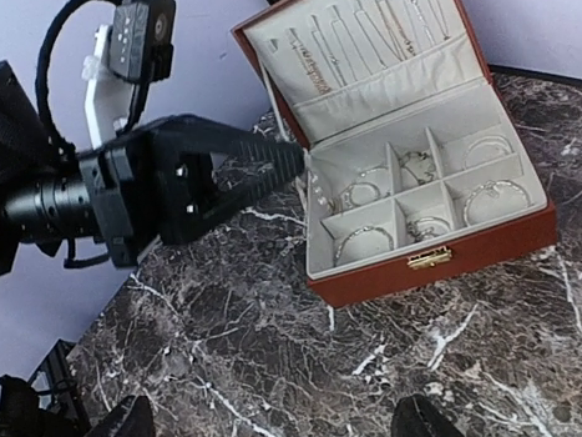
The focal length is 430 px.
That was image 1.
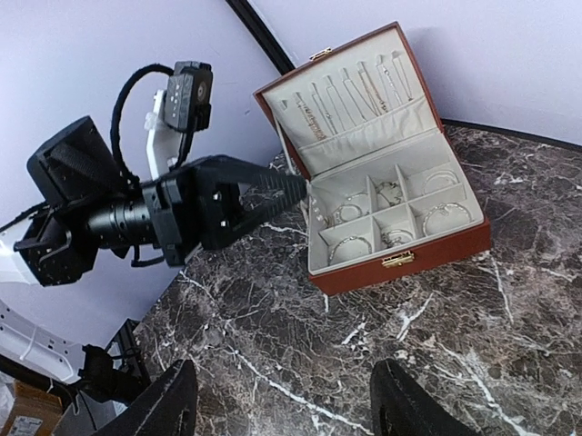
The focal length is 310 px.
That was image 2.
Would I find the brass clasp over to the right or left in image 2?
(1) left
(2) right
2
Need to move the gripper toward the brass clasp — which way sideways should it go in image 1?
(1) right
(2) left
1
